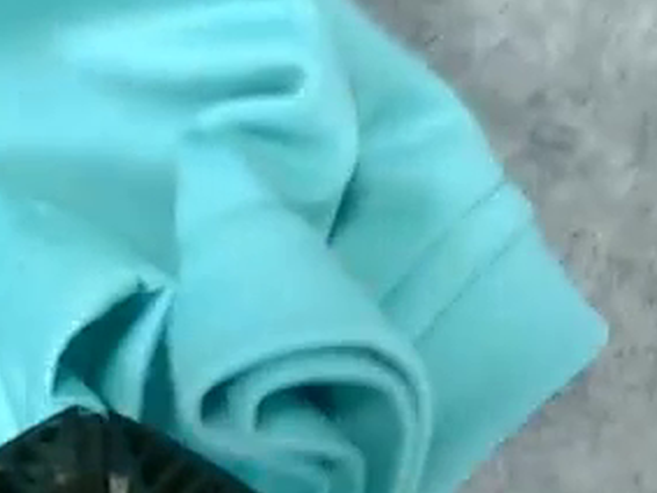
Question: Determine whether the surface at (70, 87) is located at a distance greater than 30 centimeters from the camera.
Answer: no

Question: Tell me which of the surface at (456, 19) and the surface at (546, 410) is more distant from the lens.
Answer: surface at (546, 410)

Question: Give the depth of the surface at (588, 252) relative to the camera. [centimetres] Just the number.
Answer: 17.8

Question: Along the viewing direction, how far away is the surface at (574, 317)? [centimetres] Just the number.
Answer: 17.5

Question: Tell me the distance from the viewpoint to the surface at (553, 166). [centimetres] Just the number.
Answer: 17.3

